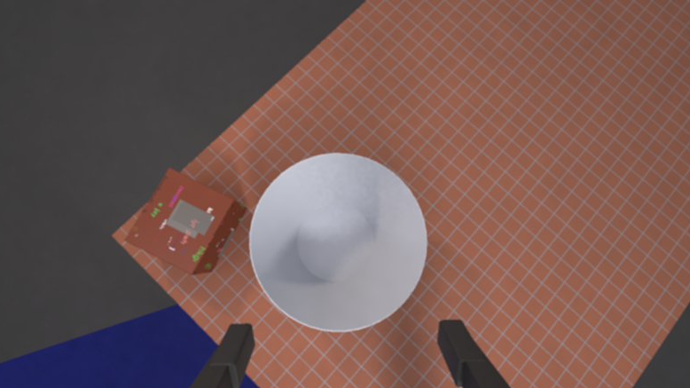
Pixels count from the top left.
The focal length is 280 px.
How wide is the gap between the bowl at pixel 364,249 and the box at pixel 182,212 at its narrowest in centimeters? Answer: 5.5
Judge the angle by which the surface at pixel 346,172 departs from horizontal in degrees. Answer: 68
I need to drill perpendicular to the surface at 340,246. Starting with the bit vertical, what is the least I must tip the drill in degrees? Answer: 0
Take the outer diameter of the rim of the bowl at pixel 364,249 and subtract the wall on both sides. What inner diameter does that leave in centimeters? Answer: 20.5
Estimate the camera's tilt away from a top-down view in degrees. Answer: 13
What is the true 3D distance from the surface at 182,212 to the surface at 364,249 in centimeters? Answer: 25.7
